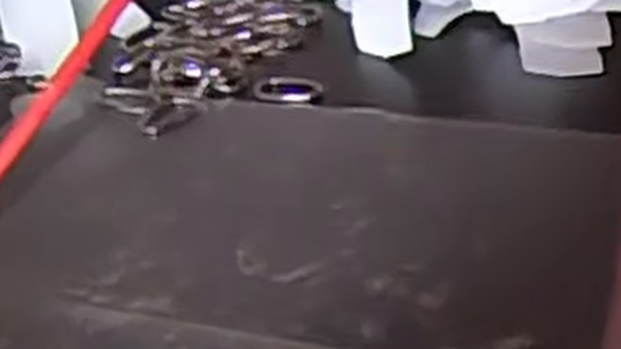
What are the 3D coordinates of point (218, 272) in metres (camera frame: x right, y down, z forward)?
(-0.036, 0.038, 0.485)

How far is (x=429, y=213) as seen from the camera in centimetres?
49.9

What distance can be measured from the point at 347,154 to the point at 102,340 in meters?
0.149

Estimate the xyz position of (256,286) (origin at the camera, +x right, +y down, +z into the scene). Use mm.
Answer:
(-21, 43, 474)

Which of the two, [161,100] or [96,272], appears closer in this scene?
[96,272]

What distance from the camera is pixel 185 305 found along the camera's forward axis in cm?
46.8

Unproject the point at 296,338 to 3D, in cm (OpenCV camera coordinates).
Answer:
(-0.5, 5.8, 44.2)

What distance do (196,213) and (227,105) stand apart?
9.7cm

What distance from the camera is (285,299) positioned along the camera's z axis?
464mm

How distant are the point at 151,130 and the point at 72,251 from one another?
4.13 inches

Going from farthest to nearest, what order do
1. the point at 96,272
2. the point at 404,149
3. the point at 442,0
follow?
the point at 442,0 → the point at 404,149 → the point at 96,272

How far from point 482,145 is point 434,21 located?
13.5cm

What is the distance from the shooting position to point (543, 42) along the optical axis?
2.032 feet

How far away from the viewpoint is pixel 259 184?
1.774ft

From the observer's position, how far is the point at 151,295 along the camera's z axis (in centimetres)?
47.6

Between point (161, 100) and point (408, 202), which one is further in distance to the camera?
point (161, 100)

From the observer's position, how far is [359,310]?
45.2 centimetres

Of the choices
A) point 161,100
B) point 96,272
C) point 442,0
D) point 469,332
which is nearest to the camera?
point 469,332

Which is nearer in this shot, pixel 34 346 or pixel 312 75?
pixel 34 346

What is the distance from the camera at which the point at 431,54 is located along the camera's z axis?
62.9 centimetres

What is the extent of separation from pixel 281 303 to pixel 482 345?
0.077m

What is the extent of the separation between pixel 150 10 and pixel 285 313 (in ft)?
0.961

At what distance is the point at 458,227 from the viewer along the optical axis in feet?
1.606
